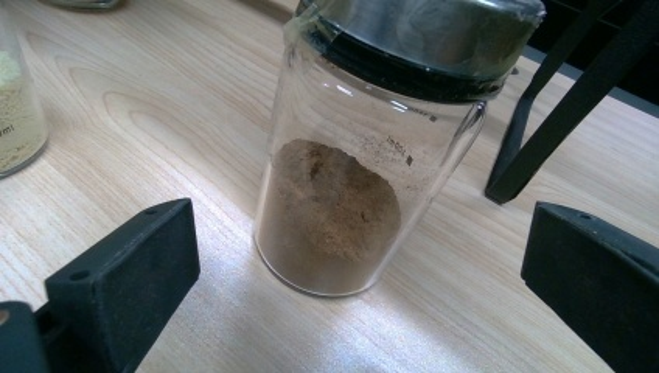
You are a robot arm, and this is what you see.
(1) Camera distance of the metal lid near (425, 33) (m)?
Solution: 0.062 meters
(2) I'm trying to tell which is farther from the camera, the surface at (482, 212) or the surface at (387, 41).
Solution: The surface at (482, 212)
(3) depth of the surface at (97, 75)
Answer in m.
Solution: 0.188 meters
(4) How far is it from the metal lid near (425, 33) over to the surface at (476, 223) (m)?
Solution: 0.142 meters
